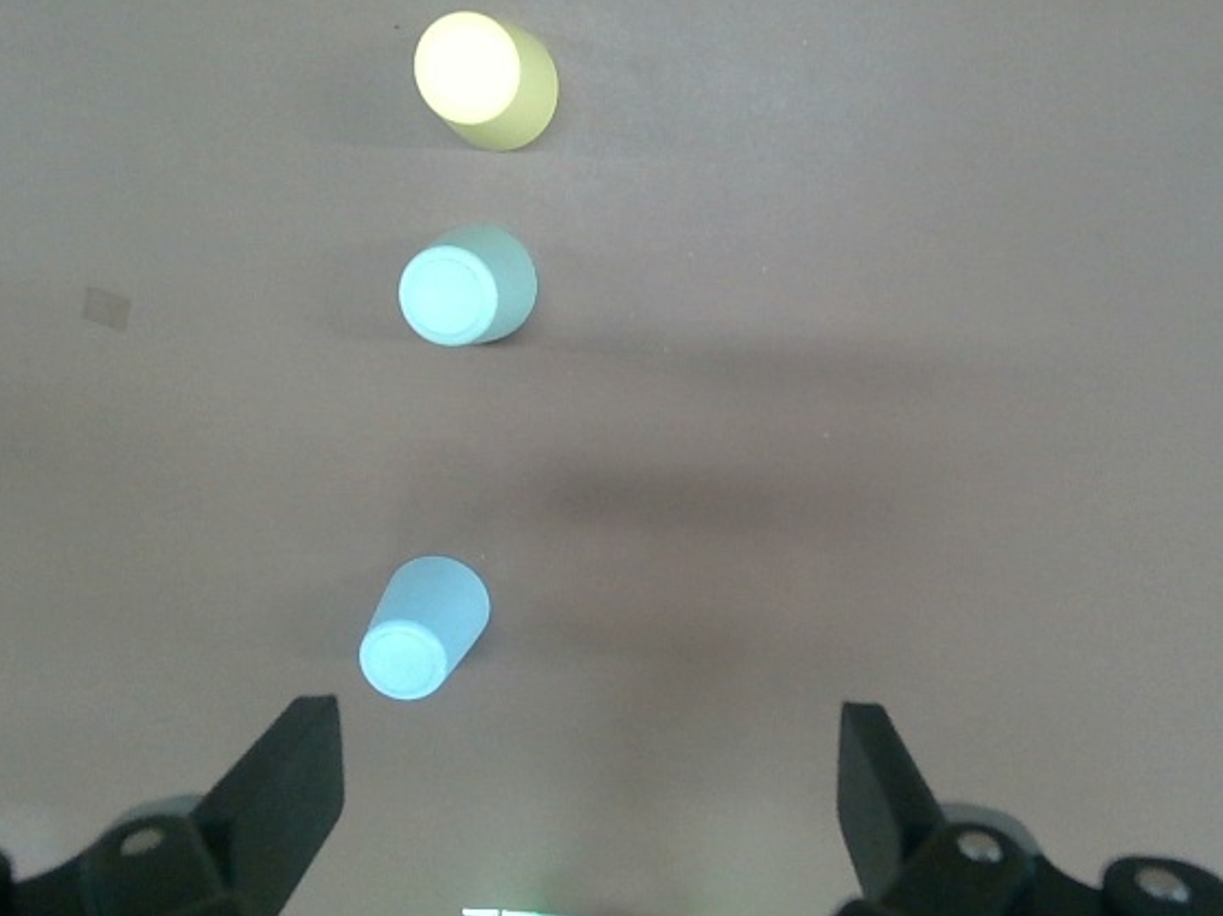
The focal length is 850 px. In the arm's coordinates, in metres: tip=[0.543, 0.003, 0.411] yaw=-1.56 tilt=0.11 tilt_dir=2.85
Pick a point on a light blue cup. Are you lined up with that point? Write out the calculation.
Light blue cup: pixel (432, 612)
Going straight down, the gripper lands at: (652, 366)
Gap right in the picture ≈ -0.140 m
Gap up in the picture ≈ -0.148 m
Picture right, in the arm's axes = (cos(yaw), sin(yaw)) = (cos(-1.56), sin(-1.56)) = (0.011, -1.000)
Picture up, in the arm's axes = (-sin(yaw), cos(yaw)) = (1.000, 0.011)
Move = gap right * picture right + gap up * picture up = -0.140 * (0.011, -1.000) + (-0.148) * (1.000, 0.011) = (-0.150, 0.138) m
Target = tip + move = (0.543, 0.003) + (-0.150, 0.138) = (0.393, 0.141) m
Distance to move = sqrt((-0.150)^2 + 0.138^2) = 0.204 m
Lined up (within 0.02 m)? 0.204 >= 0.02, so no
